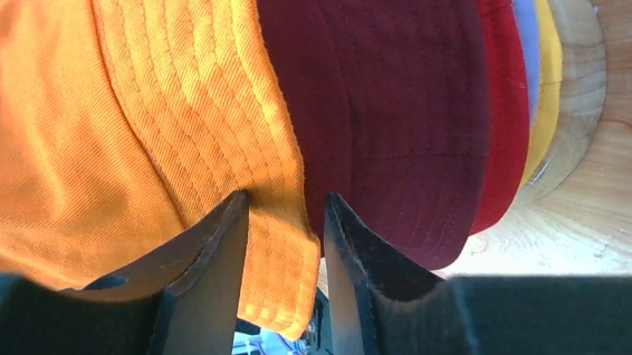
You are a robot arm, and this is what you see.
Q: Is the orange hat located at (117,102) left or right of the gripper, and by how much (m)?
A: left: 0.054
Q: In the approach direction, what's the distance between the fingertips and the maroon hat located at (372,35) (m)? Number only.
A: 0.045
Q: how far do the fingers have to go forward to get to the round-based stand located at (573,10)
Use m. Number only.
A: 0.105
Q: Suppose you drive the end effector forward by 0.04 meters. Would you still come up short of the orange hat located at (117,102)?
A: No
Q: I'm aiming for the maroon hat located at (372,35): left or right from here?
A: right
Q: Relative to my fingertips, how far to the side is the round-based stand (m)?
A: right: 0.138
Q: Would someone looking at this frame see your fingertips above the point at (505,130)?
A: No
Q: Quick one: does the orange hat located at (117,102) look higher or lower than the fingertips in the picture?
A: Higher
